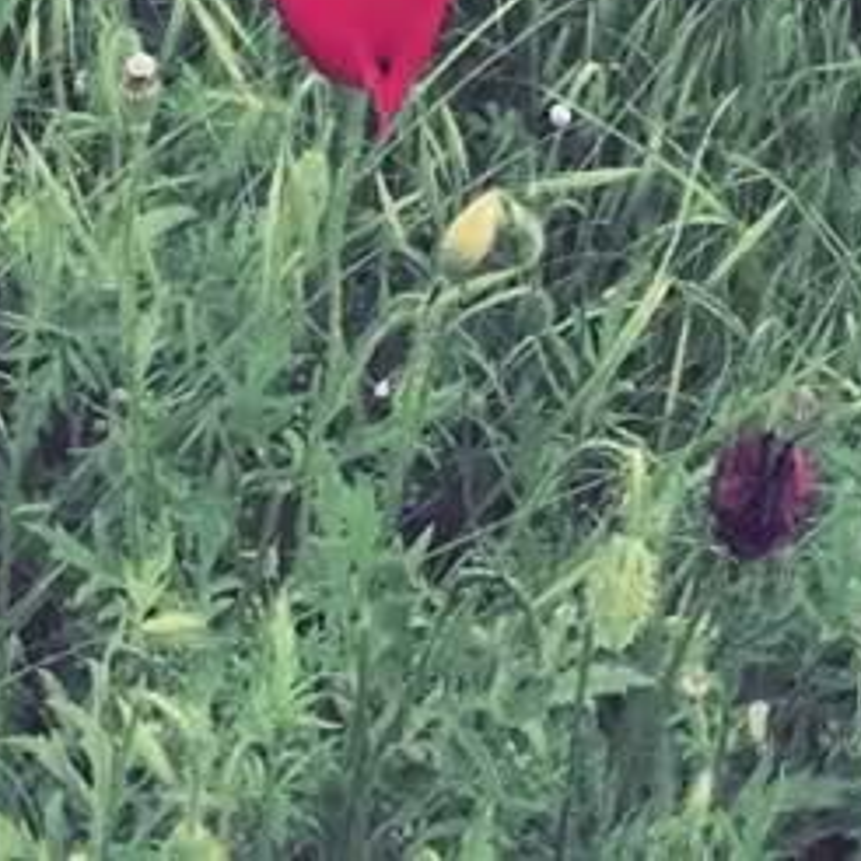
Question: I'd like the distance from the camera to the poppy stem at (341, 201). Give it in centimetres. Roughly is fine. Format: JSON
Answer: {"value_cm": 95}

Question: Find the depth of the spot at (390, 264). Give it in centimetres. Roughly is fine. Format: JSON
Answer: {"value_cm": 121}

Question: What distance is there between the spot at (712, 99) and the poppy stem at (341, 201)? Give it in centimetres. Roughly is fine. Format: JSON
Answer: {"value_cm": 31}

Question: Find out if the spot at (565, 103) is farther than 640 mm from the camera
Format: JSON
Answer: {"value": true}

